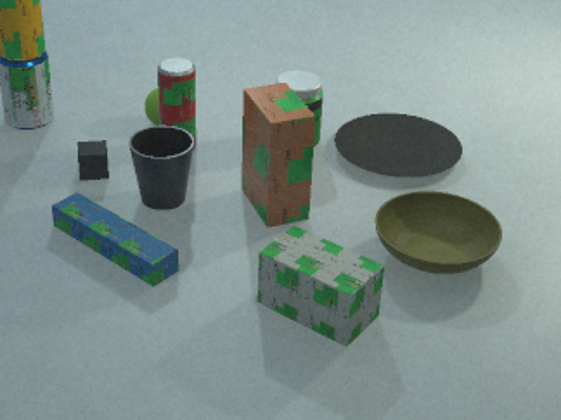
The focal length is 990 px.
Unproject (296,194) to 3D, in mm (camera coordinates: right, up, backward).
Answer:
(21, 20, -1274)

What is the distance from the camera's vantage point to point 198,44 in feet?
5.730

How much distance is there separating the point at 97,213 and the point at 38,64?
309 millimetres

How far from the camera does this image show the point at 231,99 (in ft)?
5.175

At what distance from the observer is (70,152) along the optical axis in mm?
1423

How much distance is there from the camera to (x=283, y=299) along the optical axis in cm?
112.9

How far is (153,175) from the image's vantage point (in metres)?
1.270

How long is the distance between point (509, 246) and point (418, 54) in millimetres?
571

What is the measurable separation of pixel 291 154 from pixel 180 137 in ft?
0.559

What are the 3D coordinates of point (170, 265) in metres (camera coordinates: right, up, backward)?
(-0.132, -0.066, -1.184)

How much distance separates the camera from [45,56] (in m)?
1.440

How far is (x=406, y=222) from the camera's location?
128.5 centimetres

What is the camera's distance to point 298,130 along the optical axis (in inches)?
48.01

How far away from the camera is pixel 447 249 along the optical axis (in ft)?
4.115

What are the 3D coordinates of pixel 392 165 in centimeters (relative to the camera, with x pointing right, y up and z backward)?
(16.0, 6.5, -142.0)
